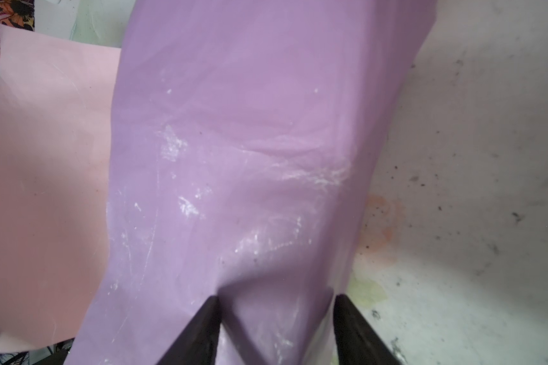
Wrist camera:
Estimate the straight-line distance from the gripper tips to the paper at pixel 263,72.
=> 8.8 centimetres
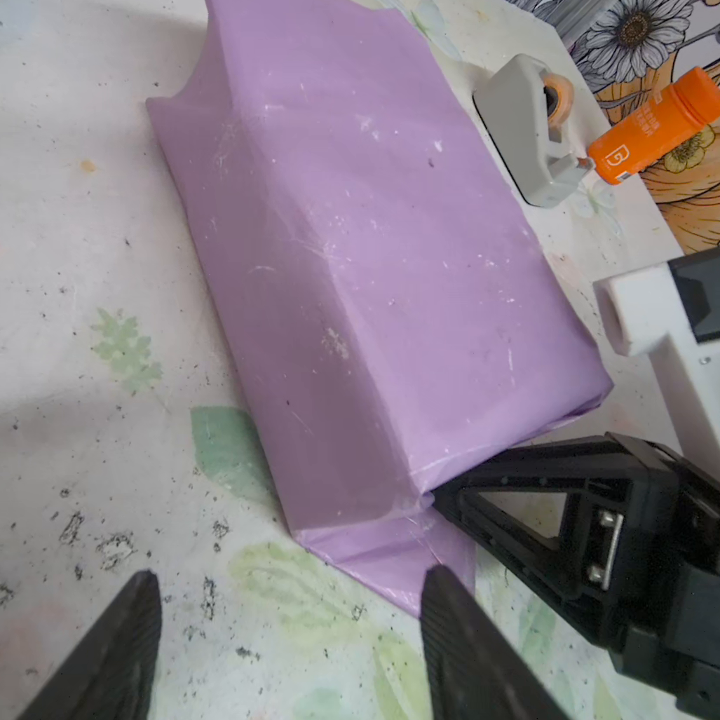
Estimate the straight-line distance from the gripper tips to the lilac paper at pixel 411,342.
=> 8.6 centimetres
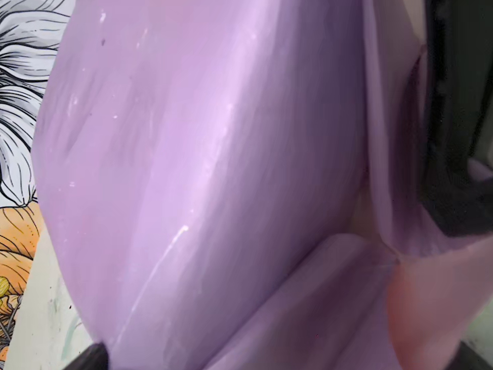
Estimate the straight-line distance from the gripper tips to the lilac paper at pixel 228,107.
=> 6.7 centimetres
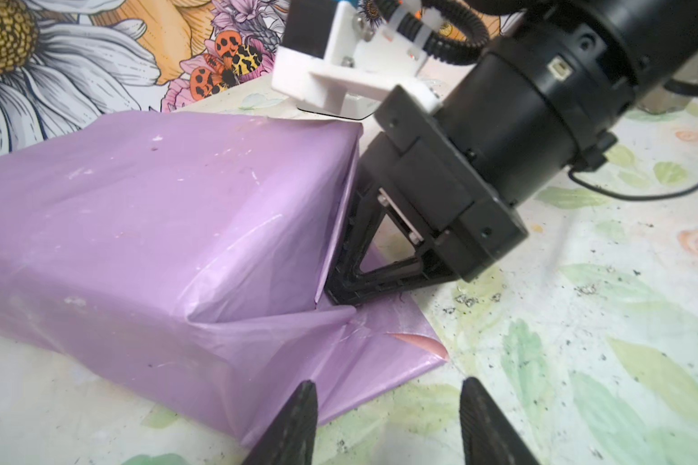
Estimate the straight-line distance from the gripper tips to the lilac paper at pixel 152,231.
=> 10.4 centimetres
